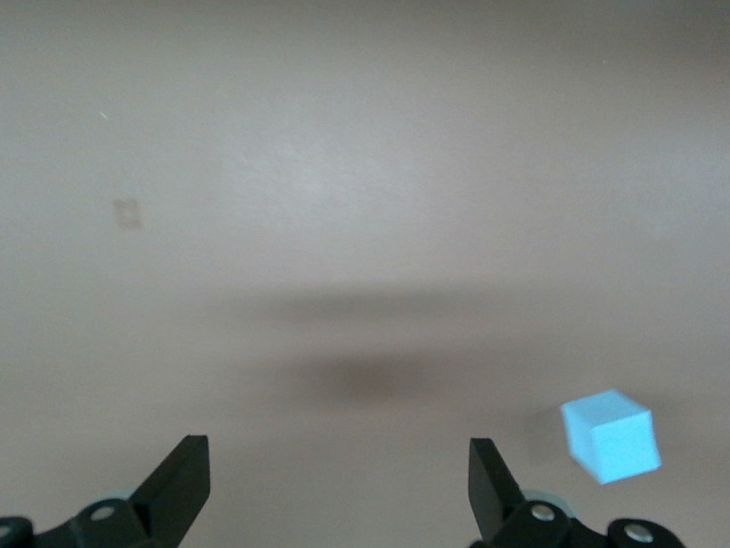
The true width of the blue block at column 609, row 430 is 9 cm.
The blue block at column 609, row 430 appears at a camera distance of 43 cm.
